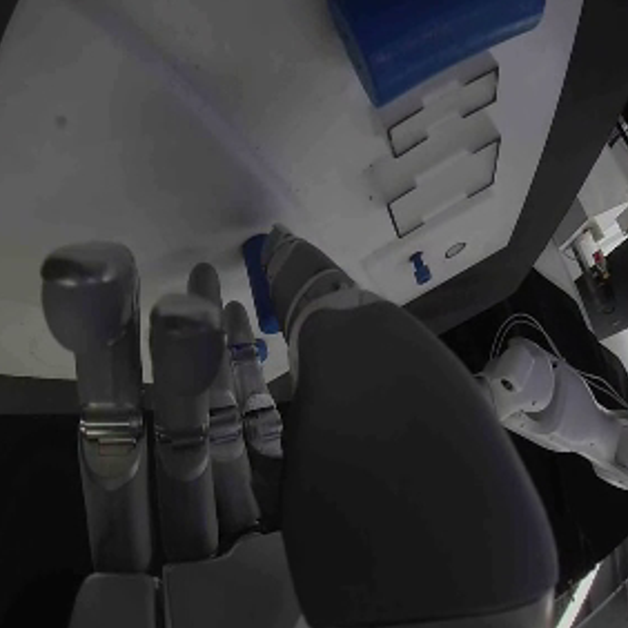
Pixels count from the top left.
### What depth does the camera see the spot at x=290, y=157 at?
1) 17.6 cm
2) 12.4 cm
2

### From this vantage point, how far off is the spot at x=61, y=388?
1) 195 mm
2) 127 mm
1

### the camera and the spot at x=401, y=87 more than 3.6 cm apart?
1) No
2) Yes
2

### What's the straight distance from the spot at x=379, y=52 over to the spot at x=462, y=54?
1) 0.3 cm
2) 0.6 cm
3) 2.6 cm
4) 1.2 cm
3

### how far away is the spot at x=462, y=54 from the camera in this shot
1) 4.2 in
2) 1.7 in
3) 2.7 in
3

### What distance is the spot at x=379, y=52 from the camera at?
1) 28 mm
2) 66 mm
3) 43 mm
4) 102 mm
2

